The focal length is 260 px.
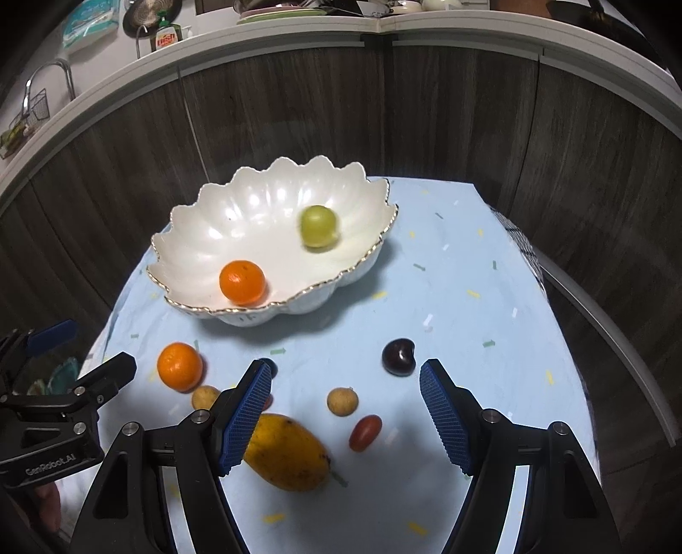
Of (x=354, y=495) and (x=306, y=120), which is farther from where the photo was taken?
(x=306, y=120)

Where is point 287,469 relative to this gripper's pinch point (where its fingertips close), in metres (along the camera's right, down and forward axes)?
(-0.036, 0.071, 0.004)

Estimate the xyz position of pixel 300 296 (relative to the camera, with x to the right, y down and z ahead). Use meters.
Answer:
(-0.031, 0.002, 0.181)

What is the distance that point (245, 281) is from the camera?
9.14 inches

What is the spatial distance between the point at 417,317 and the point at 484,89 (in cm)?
39.6

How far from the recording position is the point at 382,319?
24.3 cm

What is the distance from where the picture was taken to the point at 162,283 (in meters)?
0.210

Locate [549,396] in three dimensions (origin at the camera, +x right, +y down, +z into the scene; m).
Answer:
(0.179, 0.090, 0.166)

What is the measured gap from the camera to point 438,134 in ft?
1.438

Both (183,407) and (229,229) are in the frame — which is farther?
(229,229)

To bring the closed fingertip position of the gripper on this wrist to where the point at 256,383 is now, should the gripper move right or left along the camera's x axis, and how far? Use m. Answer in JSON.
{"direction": "left", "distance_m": 0.036}

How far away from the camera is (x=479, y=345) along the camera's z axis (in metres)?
0.212

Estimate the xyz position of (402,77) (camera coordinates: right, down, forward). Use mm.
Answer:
(125, -472, 422)

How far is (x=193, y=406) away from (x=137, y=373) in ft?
0.336

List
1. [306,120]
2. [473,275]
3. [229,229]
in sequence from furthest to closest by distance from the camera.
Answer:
[306,120] → [229,229] → [473,275]

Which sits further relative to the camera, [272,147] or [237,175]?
[272,147]

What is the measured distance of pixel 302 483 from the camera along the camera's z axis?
5.14 inches

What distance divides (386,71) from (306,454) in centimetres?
69.9

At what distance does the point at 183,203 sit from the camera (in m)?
0.460

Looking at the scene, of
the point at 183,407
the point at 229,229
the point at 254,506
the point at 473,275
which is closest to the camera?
the point at 254,506

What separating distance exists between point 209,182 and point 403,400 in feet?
1.748

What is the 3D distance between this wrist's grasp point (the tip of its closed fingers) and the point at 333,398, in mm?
66

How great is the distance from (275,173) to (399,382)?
329 millimetres

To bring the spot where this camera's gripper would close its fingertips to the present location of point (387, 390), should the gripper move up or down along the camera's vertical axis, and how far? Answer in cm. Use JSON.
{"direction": "down", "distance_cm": 4.0}

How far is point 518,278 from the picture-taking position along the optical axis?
0.255m

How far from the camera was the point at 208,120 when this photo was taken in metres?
0.375

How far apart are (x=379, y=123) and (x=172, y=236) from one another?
1.792 feet
